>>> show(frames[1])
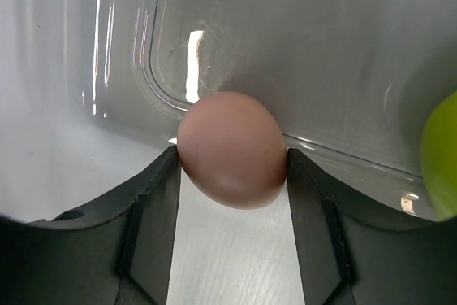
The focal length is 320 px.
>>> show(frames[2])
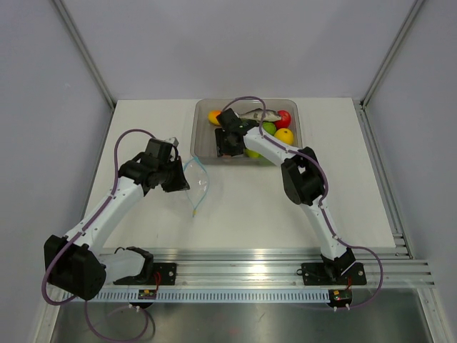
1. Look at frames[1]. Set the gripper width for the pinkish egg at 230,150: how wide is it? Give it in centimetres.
4.7
